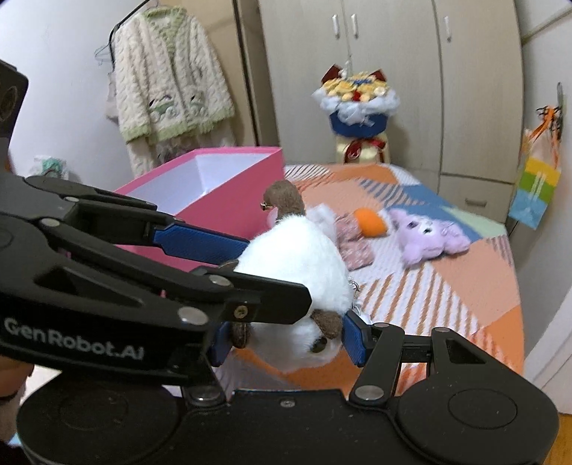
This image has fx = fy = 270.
<question>How far off is the surface at [170, 271] from whoever took this picture, in m? Roughly is fine.</question>
<answer>0.07</answer>
<question>How far off is the surface at [322, 266] from whoever took this picture, in m? Roughly is fine.</question>
<answer>0.13</answer>
<question>How far off is the surface at [95, 128] from whoever took this picture, in m? Roughly is fine.</question>
<answer>1.25</answer>
<question>How far off is the surface at [371, 222] from whoever took this picture, in m? Roughly is fine.</question>
<answer>0.36</answer>
<question>How far off is the surface at [113, 80] from whoever took this picture, in m? Roughly is fine.</question>
<answer>1.18</answer>
<question>How far off is the surface at [360, 443] from whoever took this picture, in m? Roughly is fine.</question>
<answer>0.04</answer>
<question>0.35 m — is the surface at [197, 245] closer than that to the camera?</question>
<answer>yes</answer>
